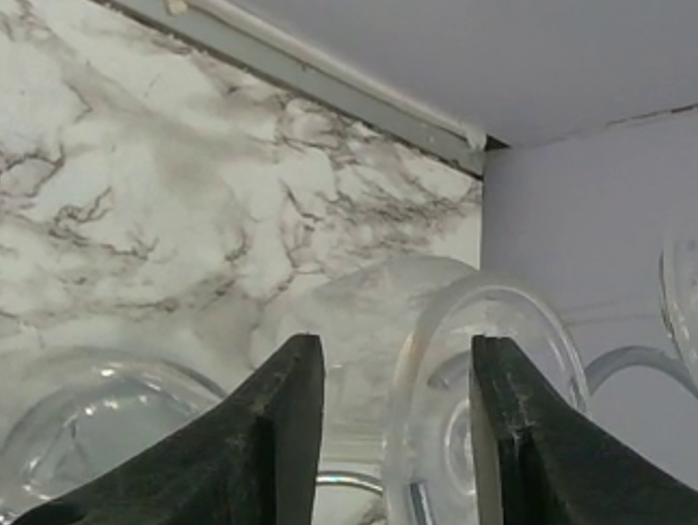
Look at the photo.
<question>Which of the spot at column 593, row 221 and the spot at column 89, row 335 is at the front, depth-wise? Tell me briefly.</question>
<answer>Should be the spot at column 89, row 335.</answer>
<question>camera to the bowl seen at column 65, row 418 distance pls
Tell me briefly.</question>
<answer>It's roughly 34.6 cm from the lens.</answer>
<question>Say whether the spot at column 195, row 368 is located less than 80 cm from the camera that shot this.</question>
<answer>Yes.</answer>
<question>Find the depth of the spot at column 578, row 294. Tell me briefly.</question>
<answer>That's 59.0 cm.</answer>
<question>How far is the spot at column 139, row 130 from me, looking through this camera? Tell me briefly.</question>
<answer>Close to 40.0 cm.</answer>
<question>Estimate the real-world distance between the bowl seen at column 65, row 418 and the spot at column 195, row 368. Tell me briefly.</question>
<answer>Just about 7.5 cm.</answer>
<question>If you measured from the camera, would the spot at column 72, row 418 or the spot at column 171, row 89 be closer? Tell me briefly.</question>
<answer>The spot at column 72, row 418 is nearer the lens.</answer>
